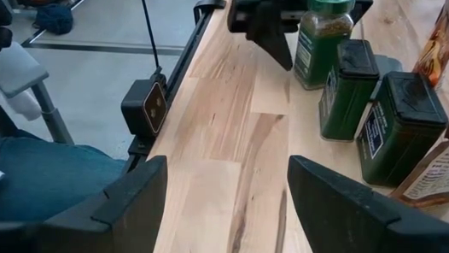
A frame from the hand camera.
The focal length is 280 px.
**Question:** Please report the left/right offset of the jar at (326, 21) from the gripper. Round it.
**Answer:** 11 cm to the right

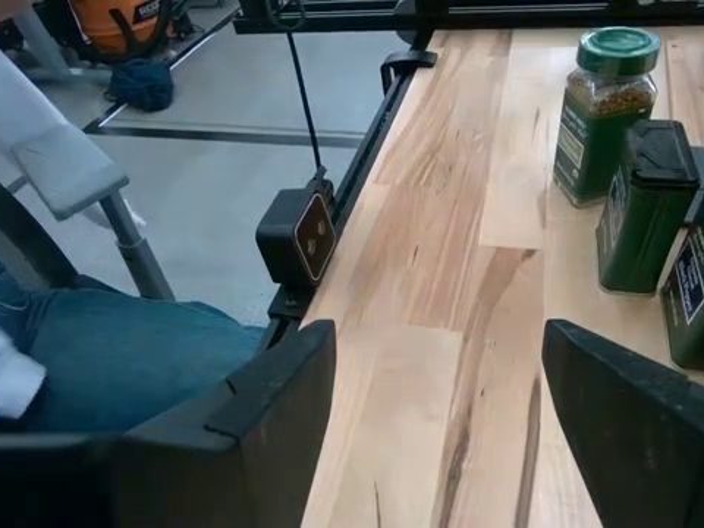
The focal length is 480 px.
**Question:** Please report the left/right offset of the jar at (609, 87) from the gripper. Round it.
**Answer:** 11 cm to the right

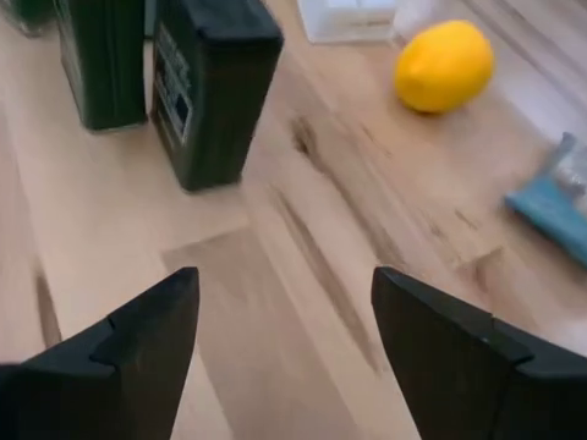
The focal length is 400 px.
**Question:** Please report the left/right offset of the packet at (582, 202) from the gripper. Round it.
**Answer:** 17 cm to the right

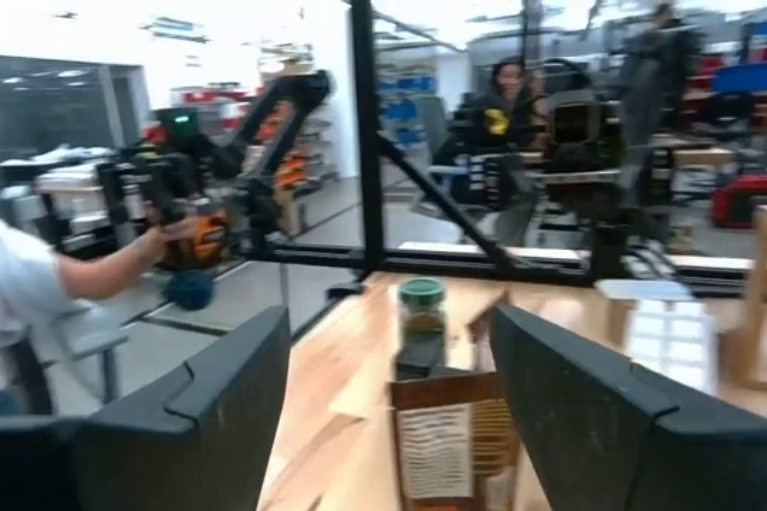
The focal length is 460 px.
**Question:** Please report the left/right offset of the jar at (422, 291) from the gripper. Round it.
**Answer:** 6 cm to the right

